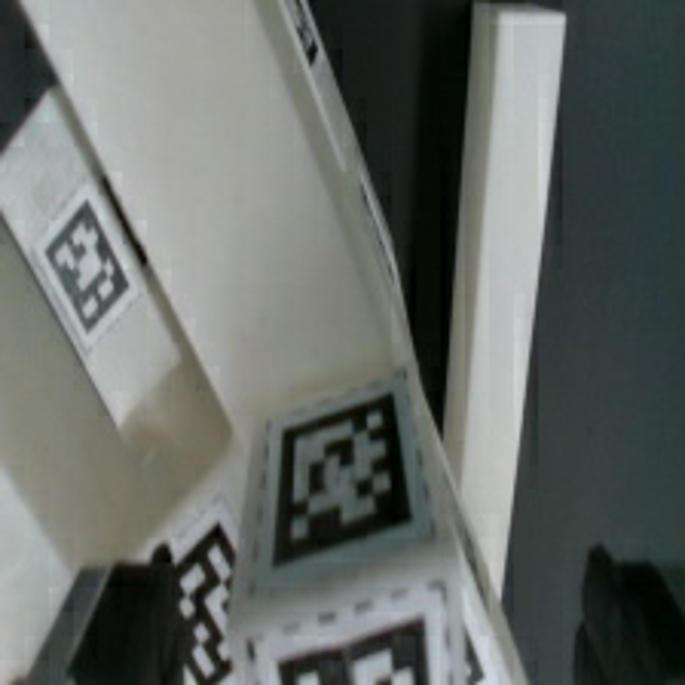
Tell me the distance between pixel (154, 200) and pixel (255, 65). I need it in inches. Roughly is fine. 1
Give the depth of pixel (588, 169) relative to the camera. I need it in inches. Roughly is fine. 7
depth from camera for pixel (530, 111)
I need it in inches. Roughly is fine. 6
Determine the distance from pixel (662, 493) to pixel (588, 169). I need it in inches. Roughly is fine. 4
